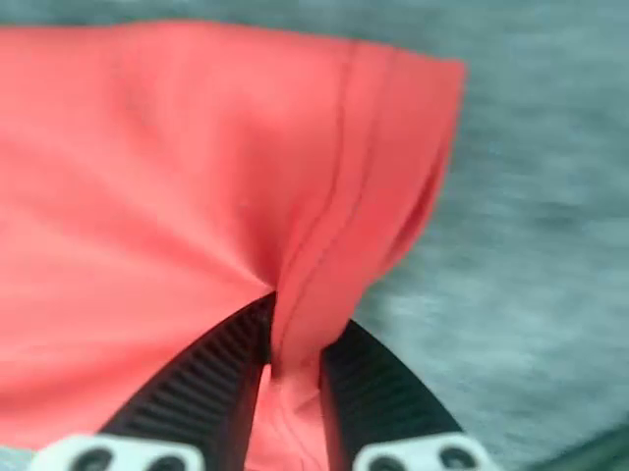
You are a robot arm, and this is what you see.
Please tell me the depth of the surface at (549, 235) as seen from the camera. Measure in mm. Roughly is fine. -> 107 mm
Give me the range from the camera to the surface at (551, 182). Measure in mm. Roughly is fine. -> 98 mm
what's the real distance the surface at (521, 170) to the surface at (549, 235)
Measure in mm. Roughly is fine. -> 21 mm
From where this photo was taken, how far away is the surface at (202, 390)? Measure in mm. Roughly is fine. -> 91 mm
